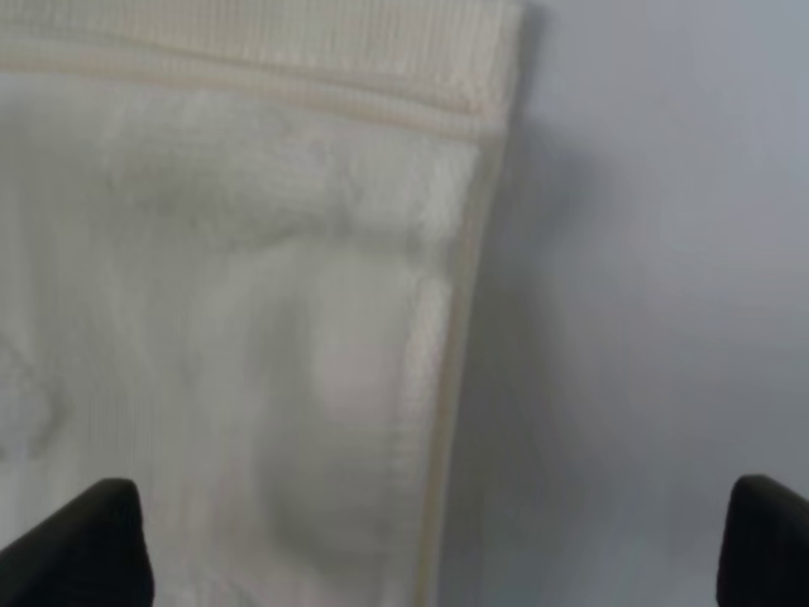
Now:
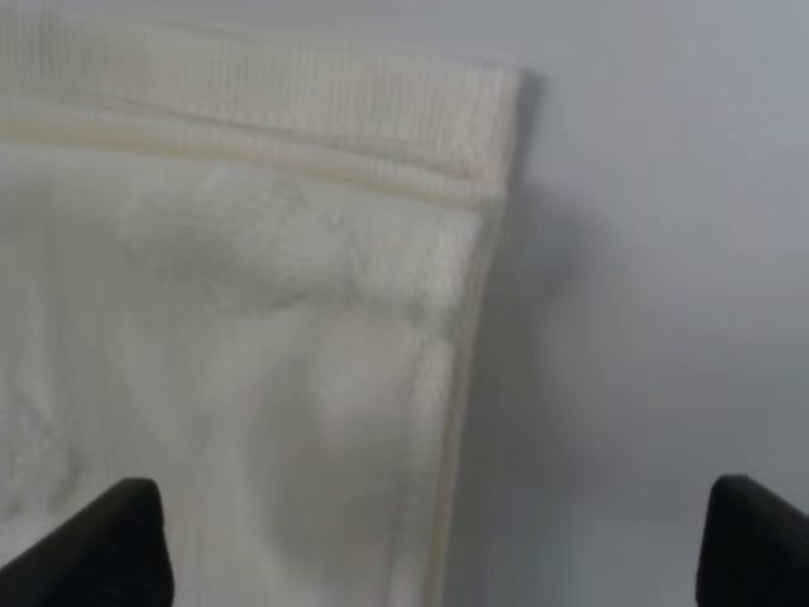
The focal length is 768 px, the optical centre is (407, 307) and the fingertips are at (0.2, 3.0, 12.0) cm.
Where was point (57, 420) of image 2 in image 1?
[37, 360]
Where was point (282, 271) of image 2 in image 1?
[270, 202]
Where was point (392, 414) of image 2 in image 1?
[387, 359]
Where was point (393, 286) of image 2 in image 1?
[388, 218]
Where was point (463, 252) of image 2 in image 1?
[461, 183]
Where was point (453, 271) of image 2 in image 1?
[450, 202]
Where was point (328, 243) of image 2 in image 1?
[318, 173]
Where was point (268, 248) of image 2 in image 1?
[255, 178]
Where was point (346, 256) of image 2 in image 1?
[338, 186]
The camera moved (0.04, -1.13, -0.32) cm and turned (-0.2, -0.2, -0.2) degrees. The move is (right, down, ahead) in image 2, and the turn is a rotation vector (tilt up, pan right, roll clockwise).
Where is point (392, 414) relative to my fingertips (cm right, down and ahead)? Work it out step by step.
In image 1: (387, 359)
Lens distortion: small
With the camera's turn undone = (387, 359) rotated by (0.2, 0.2, 0.2) degrees = (390, 356)
Parallax in y = 356 - 414 = -58 px
Pixels from centre = 356 - 307 = 49 px
Depth = (focal length · move down - pixels from centre · move ahead) / parallax = (768 · (-1.13) - 49 · (-0.32)) / (-58) = (-867.84 - (-15.68)) / (-58) = -852.16 / (-58) = 14.7 cm
Right of the camera = (x - centre x) · depth / focal length = (392 - 407) · 14.7 / 768 = -0.3 cm
Down from the camera = (y - centre y) · depth / focal length = (414 - 307) · 14.7 / 768 = 2.0 cm
From the fingertips = (right, down, depth) - fingertips = (-0.3, 2.0, 14.7) - (0.2, 3.0, 12.0) = (-0.5, -1.0, 2.7) cm
Between the fingers? no
